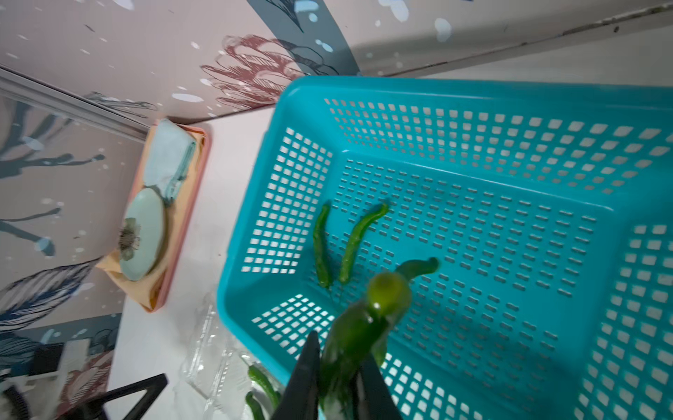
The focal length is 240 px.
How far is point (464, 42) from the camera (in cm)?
28.1
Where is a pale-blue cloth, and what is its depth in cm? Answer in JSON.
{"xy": [174, 145], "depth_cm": 51.9}
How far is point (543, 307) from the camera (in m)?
0.208
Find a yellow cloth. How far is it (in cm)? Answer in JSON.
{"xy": [143, 289], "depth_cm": 48.1}
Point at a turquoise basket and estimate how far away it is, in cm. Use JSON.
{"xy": [522, 177], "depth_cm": 21.7}
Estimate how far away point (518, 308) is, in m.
0.216
